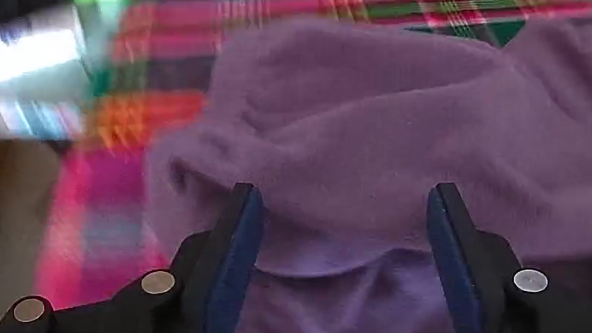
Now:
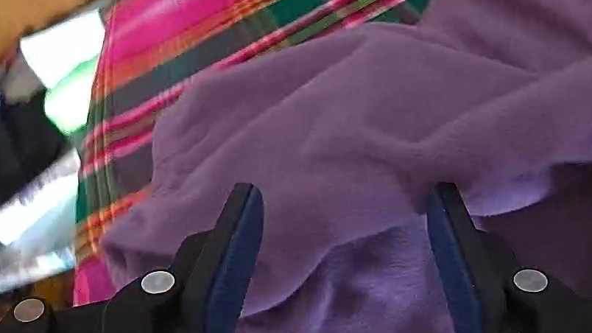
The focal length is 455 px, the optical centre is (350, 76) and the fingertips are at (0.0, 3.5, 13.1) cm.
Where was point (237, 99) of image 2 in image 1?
[334, 59]
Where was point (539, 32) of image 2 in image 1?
out of view
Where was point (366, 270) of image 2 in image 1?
[404, 262]
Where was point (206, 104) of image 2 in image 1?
[300, 50]
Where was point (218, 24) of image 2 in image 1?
out of view
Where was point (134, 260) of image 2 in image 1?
[195, 187]
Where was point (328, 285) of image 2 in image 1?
[372, 270]
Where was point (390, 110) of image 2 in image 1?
[504, 144]
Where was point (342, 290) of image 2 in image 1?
[381, 277]
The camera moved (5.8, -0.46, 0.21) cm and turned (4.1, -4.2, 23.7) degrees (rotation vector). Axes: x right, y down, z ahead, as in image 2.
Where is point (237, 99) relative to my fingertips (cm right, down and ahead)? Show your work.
Match in image 1: (334, 59)
Lens distortion: small
Corrected for the turn = (334, 59) rotated by (-4.1, 4.2, -23.7) degrees = (368, 92)
Shift in x = 368 - 237 = 131 px
Pixels from centre = 368 - 350 = 18 px
Depth = (focal length * move right - pixels from centre * move ahead) / shift = (455 * 5.8 - 18 * 0.21) / 131 = (2639 - 3.78) / 131 = 2635.22 / 131 = 20.1 cm
Right of the camera = (x - centre x) * depth / focal length = (237 - 350) * 20.1 / 455 = -5.0 cm
Down from the camera = (y - centre y) * depth / focal length = (99 - 76) * 20.1 / 455 = 1.0 cm
Offset = (right, down, depth) - fingertips = (-5.0, 1.0, 20.1) - (0.0, 3.5, 13.1) = (-5.0, -2.5, 7.0) cm
If I closed now, would that point be between the fingertips? no
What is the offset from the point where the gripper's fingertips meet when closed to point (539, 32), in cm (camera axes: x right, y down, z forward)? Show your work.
Match in image 1: out of view, so can't triangulate
Depth by eye: about 20.7 cm
Right of the camera: about 9.2 cm
Down from the camera: about -2.2 cm
Offset = (right, down, depth) - fingertips = (9.2, -2.2, 20.7) - (0.0, 3.5, 13.1) = (9.2, -5.7, 7.6) cm
If I closed now, would that point be between the fingertips? no
